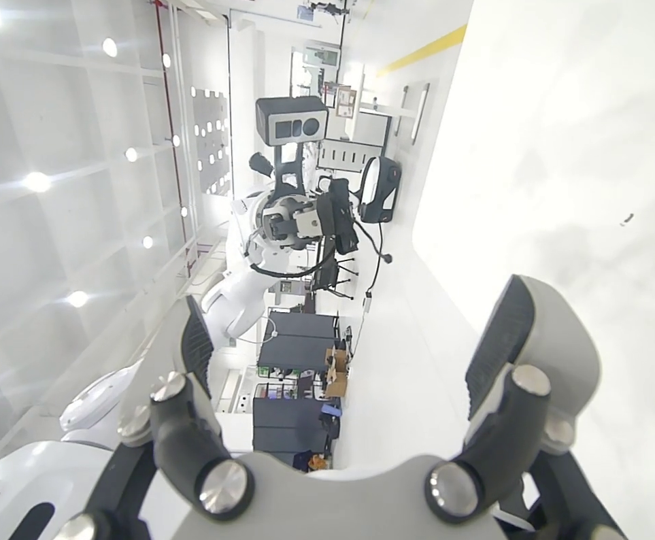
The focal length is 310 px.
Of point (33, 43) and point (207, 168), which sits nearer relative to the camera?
point (33, 43)

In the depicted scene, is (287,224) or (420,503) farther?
(287,224)

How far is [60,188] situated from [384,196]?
505.3cm

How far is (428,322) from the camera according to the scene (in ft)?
7.017

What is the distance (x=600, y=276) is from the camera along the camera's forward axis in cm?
25.5

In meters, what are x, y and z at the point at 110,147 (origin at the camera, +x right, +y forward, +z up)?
(-3.888, 5.732, 2.208)

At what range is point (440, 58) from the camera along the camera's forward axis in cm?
230.0

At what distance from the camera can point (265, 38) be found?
704.7cm

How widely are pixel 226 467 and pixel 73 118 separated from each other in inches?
270.07

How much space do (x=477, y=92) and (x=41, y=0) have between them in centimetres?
679.4

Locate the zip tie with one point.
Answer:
(375,243)

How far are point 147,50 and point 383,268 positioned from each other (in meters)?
6.969

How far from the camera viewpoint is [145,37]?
21.199ft

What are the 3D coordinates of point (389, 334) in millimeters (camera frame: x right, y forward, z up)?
(623, 2969, -646)

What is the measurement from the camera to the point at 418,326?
2.312 metres

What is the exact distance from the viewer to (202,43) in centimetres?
716.1

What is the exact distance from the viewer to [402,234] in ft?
9.343

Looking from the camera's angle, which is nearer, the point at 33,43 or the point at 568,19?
the point at 568,19
